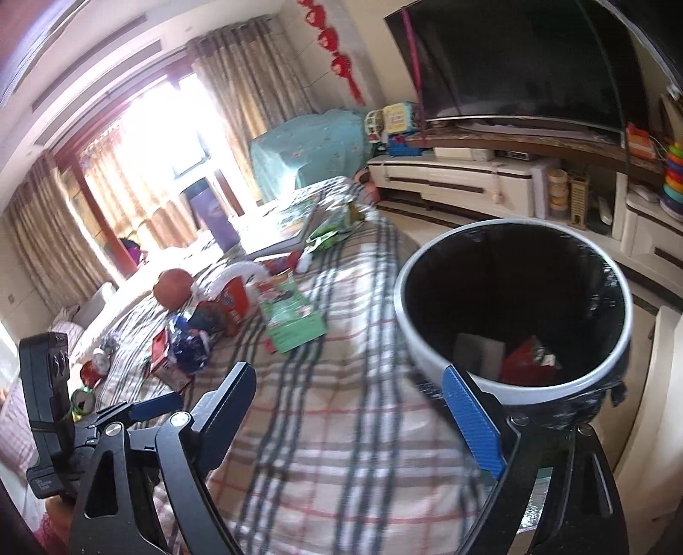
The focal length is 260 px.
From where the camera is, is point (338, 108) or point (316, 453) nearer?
point (316, 453)

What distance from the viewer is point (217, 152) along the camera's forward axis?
2079mm

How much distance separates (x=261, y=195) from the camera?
2332 millimetres

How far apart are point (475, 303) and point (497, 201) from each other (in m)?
0.946

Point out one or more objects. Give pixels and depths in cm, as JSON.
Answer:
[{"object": "red wrapper", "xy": [527, 363], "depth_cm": 20.9}, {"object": "black bag", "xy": [509, 299], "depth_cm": 26.6}]

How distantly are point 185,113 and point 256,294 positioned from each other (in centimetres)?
278.0

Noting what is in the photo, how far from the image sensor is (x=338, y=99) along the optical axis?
75.97 inches

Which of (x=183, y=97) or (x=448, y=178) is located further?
(x=183, y=97)

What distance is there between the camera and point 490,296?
274 millimetres

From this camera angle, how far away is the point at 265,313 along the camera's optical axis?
24.1cm

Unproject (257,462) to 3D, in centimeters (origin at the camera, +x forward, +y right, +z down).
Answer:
(16.5, -7.0, 13.2)

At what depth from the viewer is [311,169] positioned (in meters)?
1.614

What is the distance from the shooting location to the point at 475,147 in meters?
0.916

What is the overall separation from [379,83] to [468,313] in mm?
1972

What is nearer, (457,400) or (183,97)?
(457,400)

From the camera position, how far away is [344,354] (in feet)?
0.731

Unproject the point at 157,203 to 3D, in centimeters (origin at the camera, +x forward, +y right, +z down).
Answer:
(289.6, -273.0, -129.9)

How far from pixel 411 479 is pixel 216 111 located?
2.723m
